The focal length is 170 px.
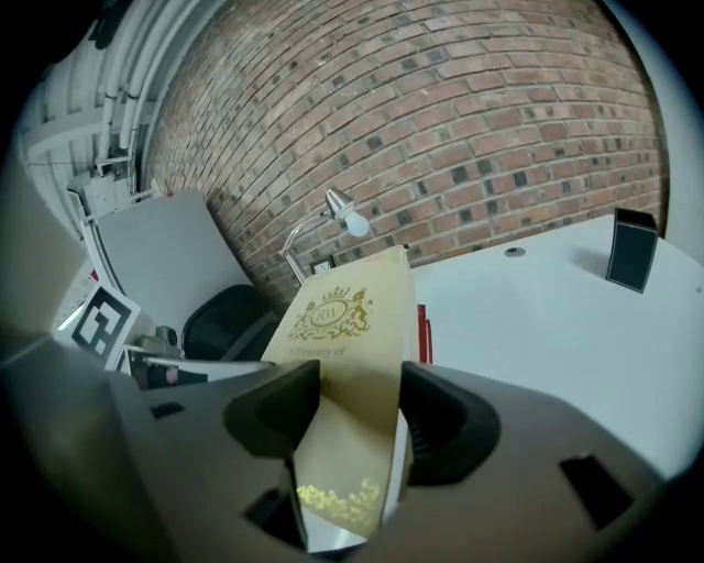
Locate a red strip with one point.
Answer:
(421, 329)

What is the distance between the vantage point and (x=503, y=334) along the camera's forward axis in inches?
8.21

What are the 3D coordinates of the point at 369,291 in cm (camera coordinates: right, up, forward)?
(0.9, -0.9, 13.2)

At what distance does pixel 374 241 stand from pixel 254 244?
0.566 meters

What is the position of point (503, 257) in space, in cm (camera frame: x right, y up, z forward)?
(37.9, 5.9, 35.1)

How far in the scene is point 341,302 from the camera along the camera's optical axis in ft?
0.450

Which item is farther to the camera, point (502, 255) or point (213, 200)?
point (213, 200)

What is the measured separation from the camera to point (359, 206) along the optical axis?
0.493m

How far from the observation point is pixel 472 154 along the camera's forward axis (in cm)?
32.4

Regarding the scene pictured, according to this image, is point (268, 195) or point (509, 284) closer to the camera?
point (509, 284)

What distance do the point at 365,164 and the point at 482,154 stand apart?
1.065 feet

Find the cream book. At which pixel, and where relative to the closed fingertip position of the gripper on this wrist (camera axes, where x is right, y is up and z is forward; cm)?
(345,363), offset (-0.1, -0.3, -0.2)

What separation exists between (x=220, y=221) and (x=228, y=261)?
254 mm

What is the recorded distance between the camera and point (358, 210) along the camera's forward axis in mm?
500

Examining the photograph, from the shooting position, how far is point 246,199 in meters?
0.585

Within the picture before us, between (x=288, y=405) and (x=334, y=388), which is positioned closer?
(x=288, y=405)

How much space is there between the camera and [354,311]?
0.127 metres

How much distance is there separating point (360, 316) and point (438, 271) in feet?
1.337

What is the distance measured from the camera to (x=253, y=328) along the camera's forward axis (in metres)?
0.644
